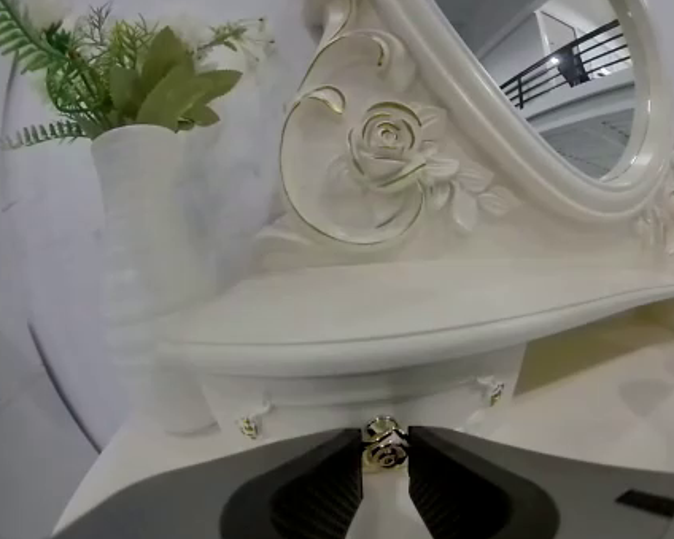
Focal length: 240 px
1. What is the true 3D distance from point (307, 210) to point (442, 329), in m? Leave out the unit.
0.150
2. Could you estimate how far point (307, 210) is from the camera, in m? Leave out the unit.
0.195
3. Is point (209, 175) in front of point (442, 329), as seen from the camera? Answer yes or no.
No.
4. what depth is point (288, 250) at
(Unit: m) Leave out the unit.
0.206
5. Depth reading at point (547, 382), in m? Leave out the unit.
0.131
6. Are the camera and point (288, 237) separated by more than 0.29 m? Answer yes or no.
No.
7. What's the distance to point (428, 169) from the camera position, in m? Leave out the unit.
0.189
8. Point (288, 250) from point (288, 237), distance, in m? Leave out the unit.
0.011
